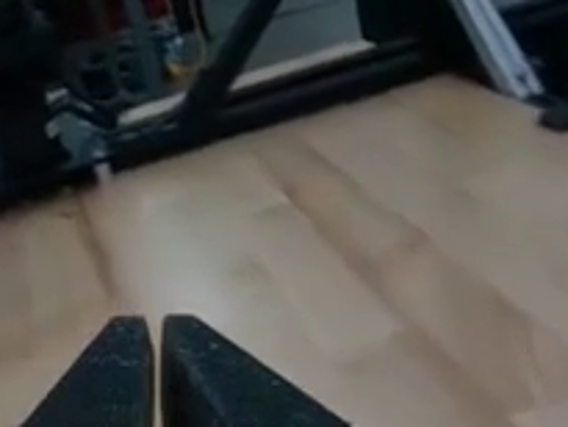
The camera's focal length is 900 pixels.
The spot at pixel (333,115) sits 80.6 cm from the camera.
As far as I can tell, the spot at pixel (59,181) is 76.1 cm from the camera.
From the viewpoint of this photo, the spot at pixel (364,248) is 55.8 cm away.
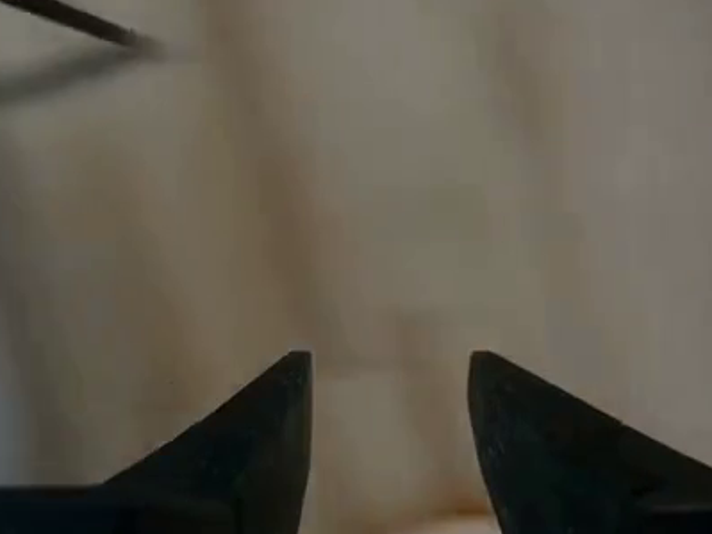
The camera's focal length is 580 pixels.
The spot at pixel (195,8) sits 30.3 cm from the camera.
As far as I can tell, the spot at pixel (129,236) is 32.6 cm from the camera.
From the viewpoint of this photo, the spot at pixel (370,486) is 32.5 cm away.
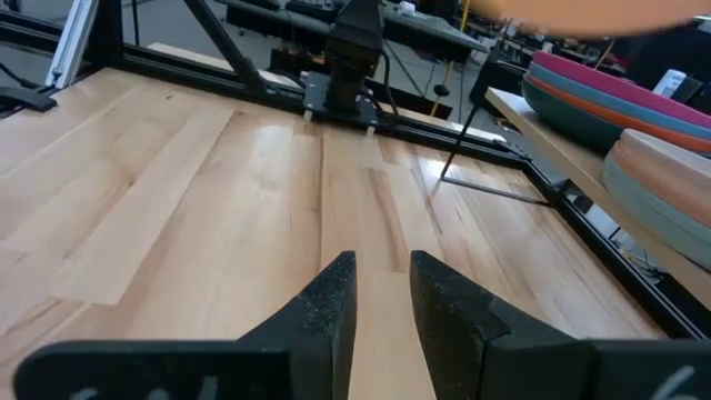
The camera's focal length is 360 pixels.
The spot at pixel (314,272) sits 31.0 cm from the camera.
As far as I can tell, the spot at pixel (432,89) is 137.9 cm from the camera.
From the viewpoint of this photo, the spot at pixel (280,175) is 42.2 cm away.
